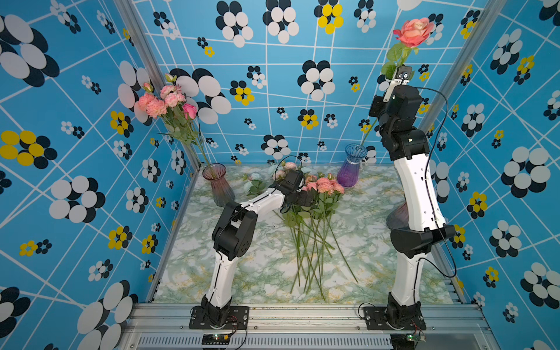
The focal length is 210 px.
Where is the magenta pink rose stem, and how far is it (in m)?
(189, 110), 0.798 m
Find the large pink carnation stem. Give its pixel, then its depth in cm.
(152, 106), 74.5 cm
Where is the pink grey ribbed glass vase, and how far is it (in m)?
(224, 196), 0.992 m
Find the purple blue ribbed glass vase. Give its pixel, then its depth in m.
(348, 172), 1.191 m
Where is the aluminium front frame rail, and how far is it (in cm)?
(161, 327), 74.6 cm
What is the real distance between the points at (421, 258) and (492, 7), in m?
0.83
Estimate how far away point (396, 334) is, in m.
0.72
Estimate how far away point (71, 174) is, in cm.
54.6
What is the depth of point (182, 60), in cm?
84.0
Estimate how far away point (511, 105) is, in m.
0.66
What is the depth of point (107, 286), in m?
0.66
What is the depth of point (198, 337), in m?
0.72
